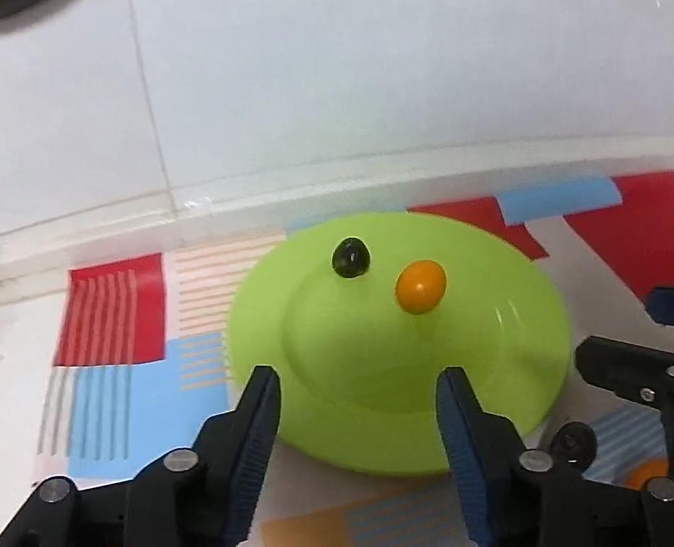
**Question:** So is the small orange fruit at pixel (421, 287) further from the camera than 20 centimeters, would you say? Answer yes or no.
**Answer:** yes

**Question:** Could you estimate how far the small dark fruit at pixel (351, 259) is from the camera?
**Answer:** 30.8 centimeters

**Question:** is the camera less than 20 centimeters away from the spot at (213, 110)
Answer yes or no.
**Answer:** no

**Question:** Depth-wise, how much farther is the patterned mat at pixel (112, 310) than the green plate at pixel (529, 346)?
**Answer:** 4.7 centimeters

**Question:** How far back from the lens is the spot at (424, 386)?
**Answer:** 24.9 centimeters

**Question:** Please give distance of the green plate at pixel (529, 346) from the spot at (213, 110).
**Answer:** 26.9 centimeters

